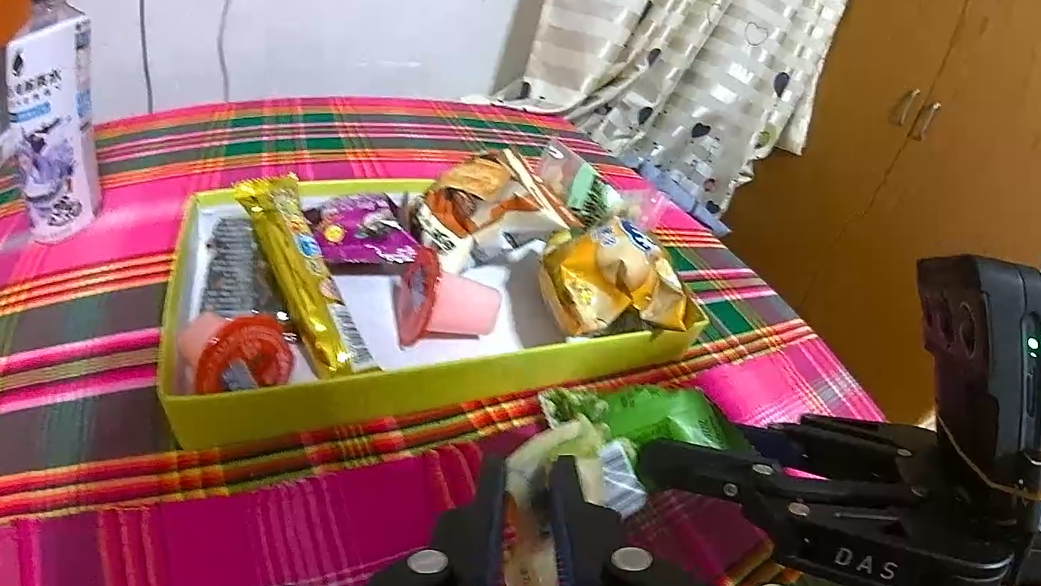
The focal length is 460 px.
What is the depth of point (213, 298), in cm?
18.2
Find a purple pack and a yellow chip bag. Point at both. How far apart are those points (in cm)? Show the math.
Purple pack: pixel (360, 230), depth ≈ 22.3 cm
Yellow chip bag: pixel (607, 270), depth ≈ 22.5 cm
Gap across the image ≈ 12.8 cm
Depth gap = 22.5 - 22.3 = 0.2 cm
Distance = √(gap across the image² + depth gap²) = √(12.8² + 0.2²) = 12.8 cm
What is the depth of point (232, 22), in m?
0.441
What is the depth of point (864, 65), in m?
0.656
